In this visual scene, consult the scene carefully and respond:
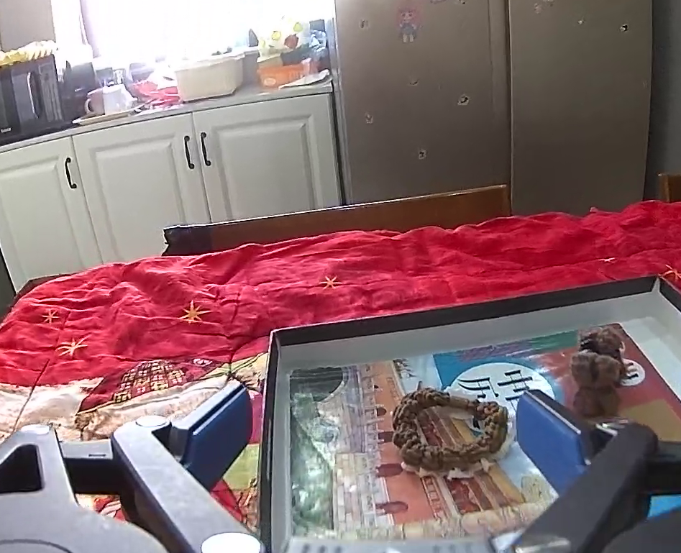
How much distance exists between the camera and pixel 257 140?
5.533 ft

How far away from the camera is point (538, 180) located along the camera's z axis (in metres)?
1.413

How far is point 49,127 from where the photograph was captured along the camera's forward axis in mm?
1620

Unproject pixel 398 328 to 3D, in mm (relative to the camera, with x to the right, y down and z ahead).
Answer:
(42, 38, 390)

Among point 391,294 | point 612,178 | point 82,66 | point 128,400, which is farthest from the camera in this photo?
point 82,66

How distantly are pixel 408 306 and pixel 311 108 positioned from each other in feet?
4.339

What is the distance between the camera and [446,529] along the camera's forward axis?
25.7cm

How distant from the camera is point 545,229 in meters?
0.564

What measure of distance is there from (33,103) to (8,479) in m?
1.906

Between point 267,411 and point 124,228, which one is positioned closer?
point 267,411

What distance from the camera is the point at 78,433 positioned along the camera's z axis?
0.358 metres

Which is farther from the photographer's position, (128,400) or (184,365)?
(184,365)

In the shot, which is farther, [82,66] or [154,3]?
[154,3]

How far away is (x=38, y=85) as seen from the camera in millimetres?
1543

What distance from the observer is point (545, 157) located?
1.384 m

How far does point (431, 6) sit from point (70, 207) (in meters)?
1.372

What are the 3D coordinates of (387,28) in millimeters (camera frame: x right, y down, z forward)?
(108, -613, 1223)

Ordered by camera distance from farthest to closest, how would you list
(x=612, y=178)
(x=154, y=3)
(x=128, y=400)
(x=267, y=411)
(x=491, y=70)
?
(x=154, y=3) → (x=612, y=178) → (x=491, y=70) → (x=128, y=400) → (x=267, y=411)

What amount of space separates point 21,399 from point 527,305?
0.428 metres

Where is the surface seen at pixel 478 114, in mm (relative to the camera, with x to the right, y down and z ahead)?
(359, -427, 1333)

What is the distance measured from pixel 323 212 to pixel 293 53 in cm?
124.3

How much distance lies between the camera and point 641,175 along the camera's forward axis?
142.3 cm

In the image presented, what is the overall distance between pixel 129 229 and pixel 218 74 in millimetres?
616
